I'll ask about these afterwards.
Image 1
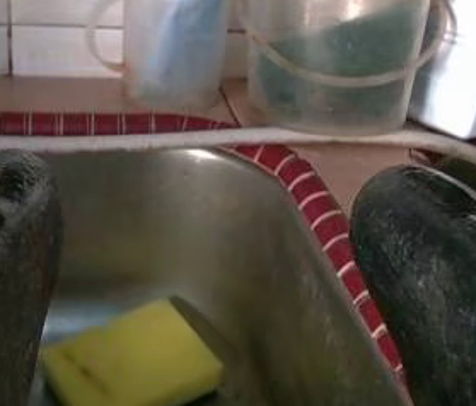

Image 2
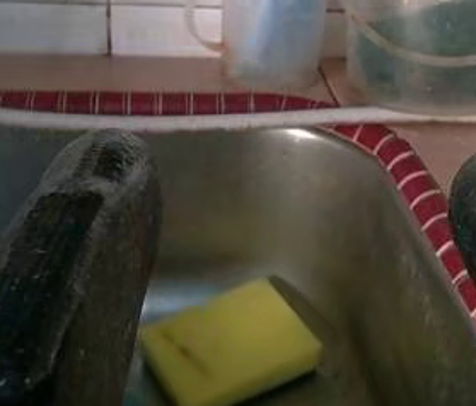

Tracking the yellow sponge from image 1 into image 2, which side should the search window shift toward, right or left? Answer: right
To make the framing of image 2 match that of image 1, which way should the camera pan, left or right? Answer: right
